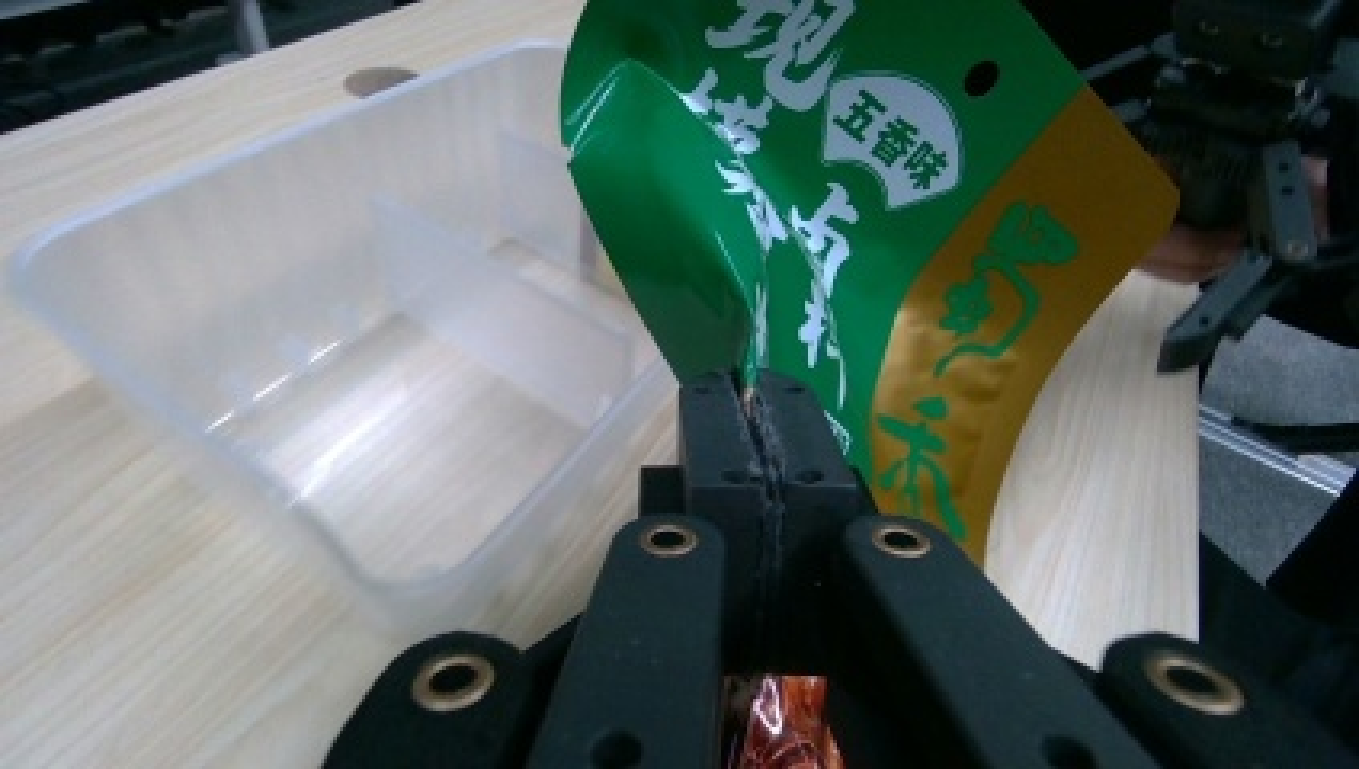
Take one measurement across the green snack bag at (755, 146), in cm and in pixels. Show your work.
Actual span ≈ 12.1 cm
Edge pixels: (570, 41), (1078, 329)
Span in the image = √((1078 − 570)² + (329 − 41)²) = 584 px
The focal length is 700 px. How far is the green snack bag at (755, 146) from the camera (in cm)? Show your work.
Depth = focal length × actual span ÷ span in the image = 700 × 12.1 ÷ 584 = 14.5 cm
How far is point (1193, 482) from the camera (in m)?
0.32
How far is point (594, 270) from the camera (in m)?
0.34
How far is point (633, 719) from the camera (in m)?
0.05
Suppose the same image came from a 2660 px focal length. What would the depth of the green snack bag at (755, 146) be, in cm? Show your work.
Depth = focal length × actual span ÷ span in the image = 2660 × 12.1 ÷ 584 = 55.1 cm
